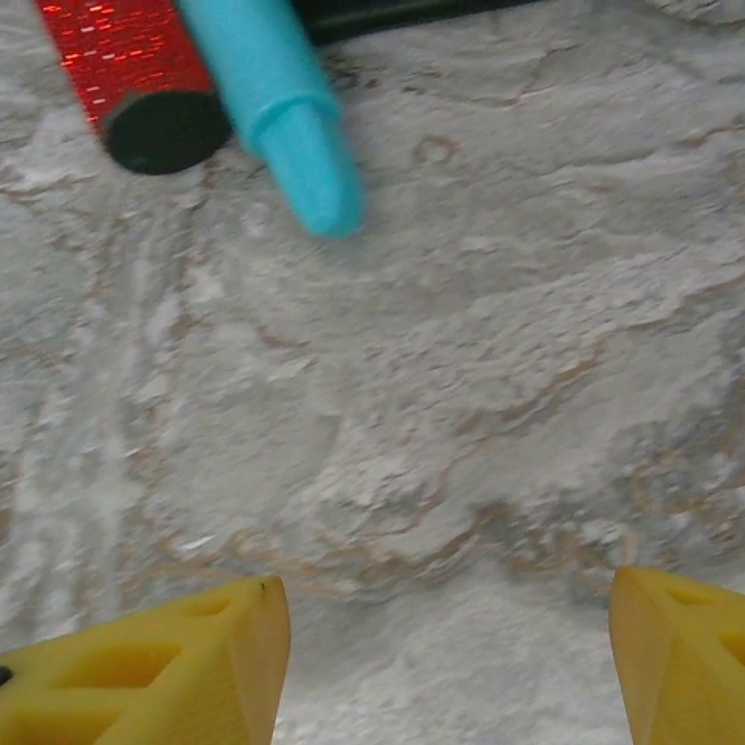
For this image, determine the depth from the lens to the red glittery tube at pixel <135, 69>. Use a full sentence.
Along the camera's viewing axis, the red glittery tube at pixel <135, 69> is 171mm out.
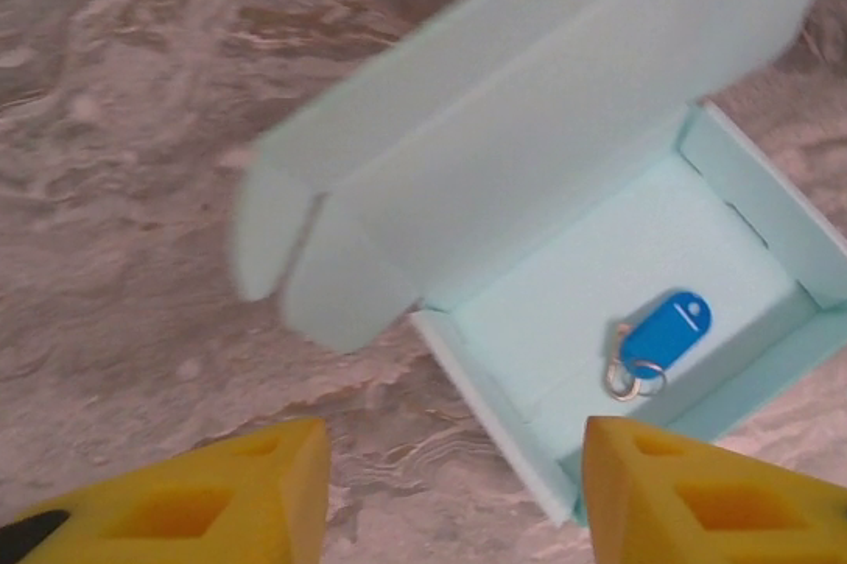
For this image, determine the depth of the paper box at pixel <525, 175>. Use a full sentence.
Along the camera's viewing axis, the paper box at pixel <525, 175> is 229mm out.
